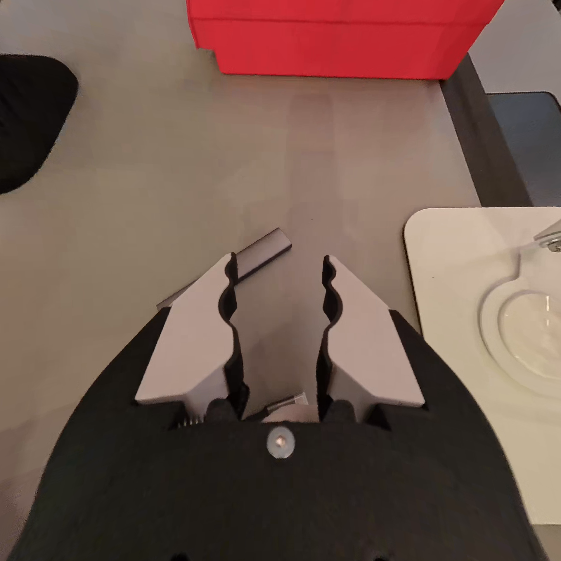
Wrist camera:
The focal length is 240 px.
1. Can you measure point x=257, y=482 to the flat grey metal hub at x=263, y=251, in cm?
I get 17.1 cm.
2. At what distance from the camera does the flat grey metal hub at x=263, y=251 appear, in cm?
It's roughly 20.3 cm from the lens.
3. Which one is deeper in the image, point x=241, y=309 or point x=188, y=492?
That's point x=241, y=309.
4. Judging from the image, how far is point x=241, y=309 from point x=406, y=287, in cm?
It's about 14.0 cm.
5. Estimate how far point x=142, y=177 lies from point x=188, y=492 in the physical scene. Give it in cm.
Best guess: 27.1 cm.
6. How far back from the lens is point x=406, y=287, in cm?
About 19.9 cm from the camera.
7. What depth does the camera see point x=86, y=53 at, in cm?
Point x=86, y=53 sits about 29.8 cm away.
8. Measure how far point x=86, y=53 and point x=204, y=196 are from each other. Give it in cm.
Approximately 27.6 cm.
